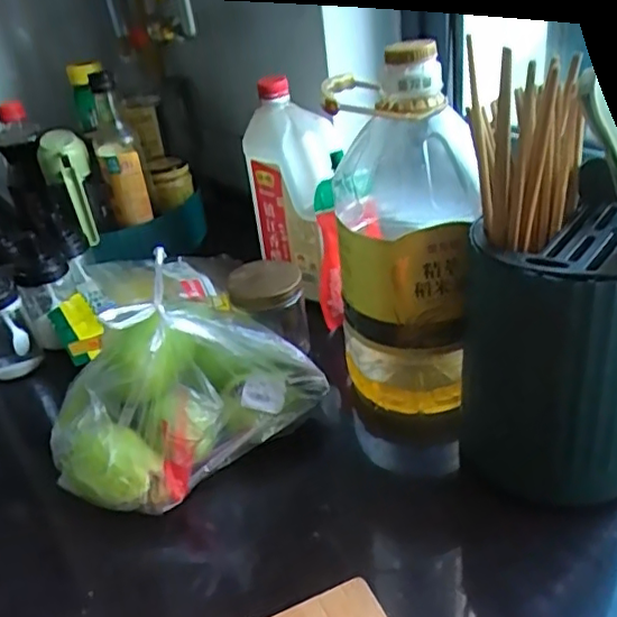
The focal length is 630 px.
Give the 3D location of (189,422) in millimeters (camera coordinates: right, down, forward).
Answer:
(-95, 91, 507)

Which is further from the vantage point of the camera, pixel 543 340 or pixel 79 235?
pixel 79 235

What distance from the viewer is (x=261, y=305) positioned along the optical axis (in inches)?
26.17

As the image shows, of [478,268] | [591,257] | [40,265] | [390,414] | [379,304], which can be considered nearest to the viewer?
[591,257]

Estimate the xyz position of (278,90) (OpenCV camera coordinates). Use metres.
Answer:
(-0.037, -0.273, 0.793)

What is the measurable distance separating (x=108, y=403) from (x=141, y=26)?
2.878ft

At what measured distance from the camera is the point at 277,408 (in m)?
0.577

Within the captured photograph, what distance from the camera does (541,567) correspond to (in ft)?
1.527

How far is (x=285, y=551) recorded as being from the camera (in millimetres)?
662

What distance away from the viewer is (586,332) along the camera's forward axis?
1.398 ft

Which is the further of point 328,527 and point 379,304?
point 328,527

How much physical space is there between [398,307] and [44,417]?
0.450 metres

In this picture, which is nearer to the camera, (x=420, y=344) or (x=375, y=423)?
(x=420, y=344)

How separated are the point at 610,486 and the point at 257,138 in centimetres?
55.7

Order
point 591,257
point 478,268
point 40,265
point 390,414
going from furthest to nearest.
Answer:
1. point 40,265
2. point 390,414
3. point 478,268
4. point 591,257

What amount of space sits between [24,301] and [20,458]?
208mm

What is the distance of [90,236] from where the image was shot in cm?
80.1

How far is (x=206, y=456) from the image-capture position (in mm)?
564

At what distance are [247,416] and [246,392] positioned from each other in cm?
2.2

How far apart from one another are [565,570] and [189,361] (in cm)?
34.4

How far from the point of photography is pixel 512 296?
1.528ft

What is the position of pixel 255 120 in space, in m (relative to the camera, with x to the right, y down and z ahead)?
(-0.067, -0.237, 0.801)

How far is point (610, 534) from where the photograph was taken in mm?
481
